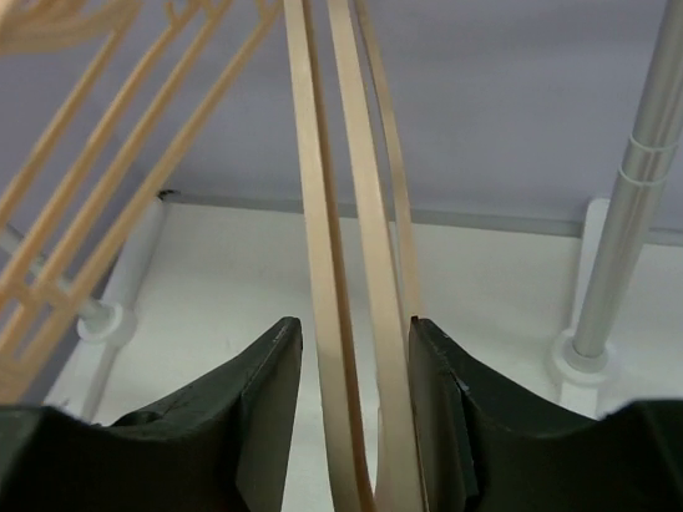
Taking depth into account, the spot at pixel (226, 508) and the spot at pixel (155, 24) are 52.2 centimeters apart.
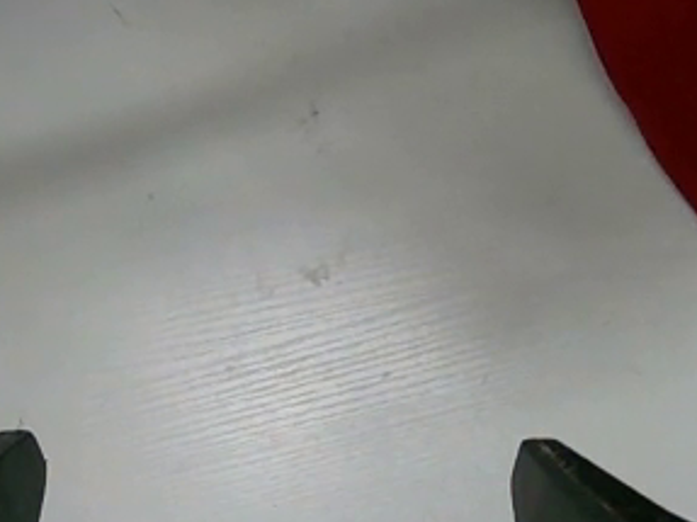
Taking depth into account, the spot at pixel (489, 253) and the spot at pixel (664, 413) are 10.7 centimeters apart.
